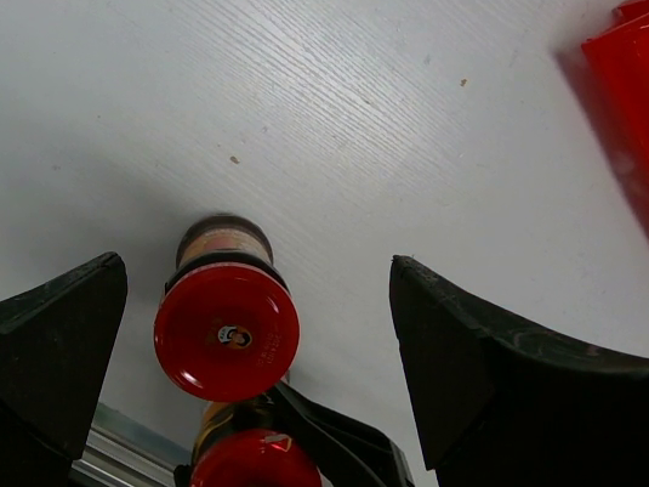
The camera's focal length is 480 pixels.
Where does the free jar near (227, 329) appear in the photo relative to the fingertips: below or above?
Below

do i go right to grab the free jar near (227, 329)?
No

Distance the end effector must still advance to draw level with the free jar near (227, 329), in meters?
Approximately 0.013 meters

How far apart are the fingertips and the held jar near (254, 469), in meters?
Approximately 0.129 meters

